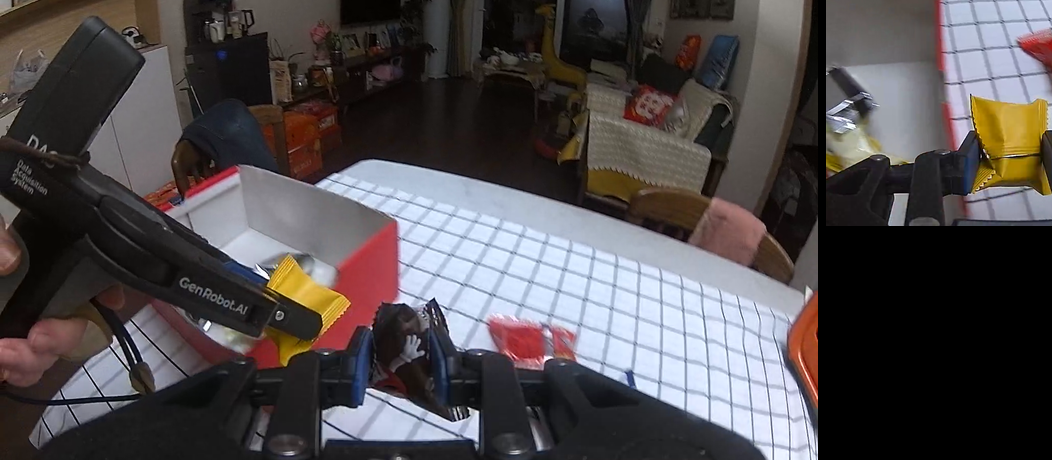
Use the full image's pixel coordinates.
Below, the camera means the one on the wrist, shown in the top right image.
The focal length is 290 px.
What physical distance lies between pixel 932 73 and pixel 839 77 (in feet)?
0.367

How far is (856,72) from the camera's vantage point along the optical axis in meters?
0.356

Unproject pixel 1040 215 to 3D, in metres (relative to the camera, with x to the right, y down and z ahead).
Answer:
(0.098, 0.108, 0.277)

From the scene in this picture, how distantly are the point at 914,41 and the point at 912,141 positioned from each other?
11.2 cm

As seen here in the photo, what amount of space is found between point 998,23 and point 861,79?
0.669 ft

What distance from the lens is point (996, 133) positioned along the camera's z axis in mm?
145

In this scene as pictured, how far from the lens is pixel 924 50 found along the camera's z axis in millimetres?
343

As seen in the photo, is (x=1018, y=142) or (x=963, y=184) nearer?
(x=963, y=184)

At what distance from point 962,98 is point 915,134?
71 mm

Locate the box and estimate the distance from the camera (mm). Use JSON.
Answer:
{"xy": [830, 38], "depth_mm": 318}

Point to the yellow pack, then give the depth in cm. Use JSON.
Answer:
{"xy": [1008, 140], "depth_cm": 14.2}

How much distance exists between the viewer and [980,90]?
1.141 ft

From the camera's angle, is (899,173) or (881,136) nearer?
(899,173)

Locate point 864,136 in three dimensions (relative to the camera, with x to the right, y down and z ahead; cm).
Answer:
(-6.9, 2.3, 26.7)

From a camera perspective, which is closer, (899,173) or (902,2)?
(899,173)

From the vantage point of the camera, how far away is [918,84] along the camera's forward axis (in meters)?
0.348

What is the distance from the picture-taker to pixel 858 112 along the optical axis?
263 millimetres

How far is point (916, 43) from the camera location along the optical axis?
33.3 centimetres

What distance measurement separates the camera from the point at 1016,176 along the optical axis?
0.452 feet
